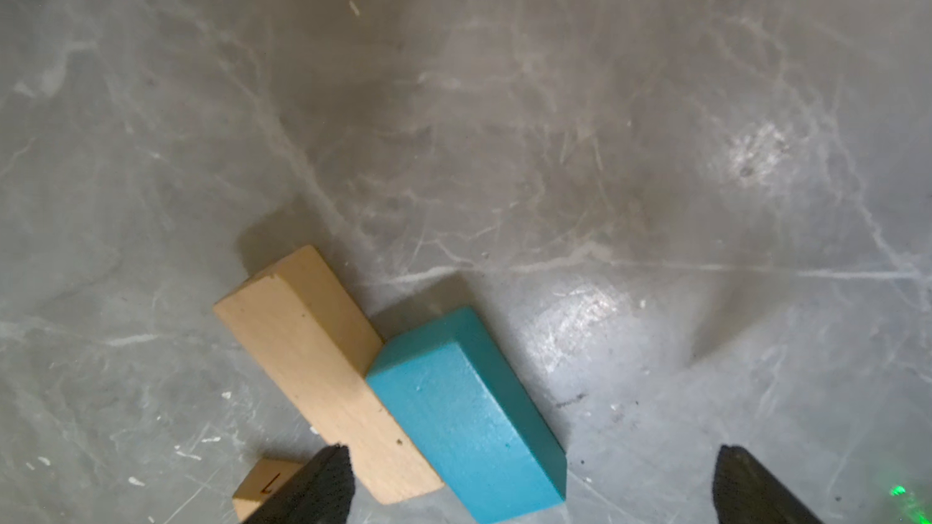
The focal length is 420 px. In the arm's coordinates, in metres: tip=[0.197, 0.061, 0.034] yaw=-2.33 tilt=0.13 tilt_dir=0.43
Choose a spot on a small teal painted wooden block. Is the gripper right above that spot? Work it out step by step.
Small teal painted wooden block: at (442, 379)
Where the gripper would land: (538, 372)
Offset right in the picture ≈ -0.023 m
Offset up in the picture ≈ 0.007 m
Picture right, in the arm's axes = (cos(yaw), sin(yaw)) = (cos(-2.33), sin(-2.33)) = (-0.688, -0.725)
Picture up, in the arm's axes = (-sin(yaw), cos(yaw)) = (0.725, -0.688)
Move = offset right · picture right + offset up · picture up = -0.023 · (-0.688, -0.725) + 0.007 · (0.725, -0.688) = (0.021, 0.012) m
Target = tip + move = (0.197, 0.061) + (0.021, 0.012) = (0.218, 0.073) m
Length of the move = √(0.021² + 0.012²) = 0.024 m
Lined up (within 0.02 m)? 0.024 ≥ 0.02, so no
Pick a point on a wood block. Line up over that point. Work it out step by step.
Wood block: at (293, 317)
Where the gripper would land: (538, 372)
Offset right in the picture ≈ -0.061 m
Offset up in the picture ≈ 0.022 m
Picture right, in the arm's axes = (cos(yaw), sin(yaw)) = (cos(-2.33), sin(-2.33)) = (-0.688, -0.725)
Picture up, in the arm's axes = (-sin(yaw), cos(yaw)) = (0.725, -0.688)
Move = offset right · picture right + offset up · picture up = -0.061 · (-0.688, -0.725) + 0.022 · (0.725, -0.688) = (0.058, 0.029) m
Target = tip + move = (0.197, 0.061) + (0.058, 0.029) = (0.255, 0.090) m
Length of the move = √(0.058² + 0.029²) = 0.065 m
Lined up before the move (within 0.02 m)? 0.065 ≥ 0.02, so no
